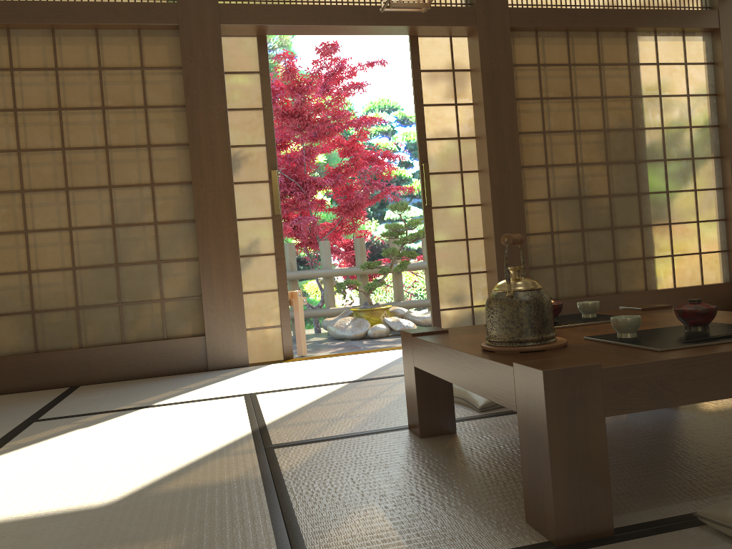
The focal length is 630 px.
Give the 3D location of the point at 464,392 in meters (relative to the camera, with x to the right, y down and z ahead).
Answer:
(0.39, 0.47, 2.53)

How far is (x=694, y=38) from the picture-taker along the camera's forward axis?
5.02 meters

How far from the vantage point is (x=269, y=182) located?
4354 millimetres

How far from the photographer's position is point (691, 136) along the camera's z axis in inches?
197

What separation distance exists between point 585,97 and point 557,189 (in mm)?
733

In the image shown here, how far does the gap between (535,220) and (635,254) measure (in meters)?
0.88

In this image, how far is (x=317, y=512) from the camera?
153cm

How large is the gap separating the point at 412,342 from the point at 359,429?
0.42 m

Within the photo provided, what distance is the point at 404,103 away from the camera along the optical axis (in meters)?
11.0

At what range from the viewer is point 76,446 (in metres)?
2.37

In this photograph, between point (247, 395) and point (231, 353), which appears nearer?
point (247, 395)

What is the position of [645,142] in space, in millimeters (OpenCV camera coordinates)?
(2170, -1023, 4915)

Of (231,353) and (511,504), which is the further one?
(231,353)

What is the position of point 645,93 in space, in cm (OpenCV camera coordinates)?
(217, -141, 492)

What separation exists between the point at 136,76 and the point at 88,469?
2831mm

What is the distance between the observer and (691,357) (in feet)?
4.34

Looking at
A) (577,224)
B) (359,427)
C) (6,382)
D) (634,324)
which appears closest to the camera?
(634,324)

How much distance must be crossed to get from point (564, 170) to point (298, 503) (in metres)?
3.81

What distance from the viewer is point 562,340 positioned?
5.28ft

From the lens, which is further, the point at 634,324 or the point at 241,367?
the point at 241,367

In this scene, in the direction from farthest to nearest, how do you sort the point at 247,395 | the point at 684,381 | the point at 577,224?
the point at 577,224
the point at 247,395
the point at 684,381

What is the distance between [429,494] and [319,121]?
596 centimetres

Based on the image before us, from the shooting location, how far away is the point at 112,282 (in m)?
4.03
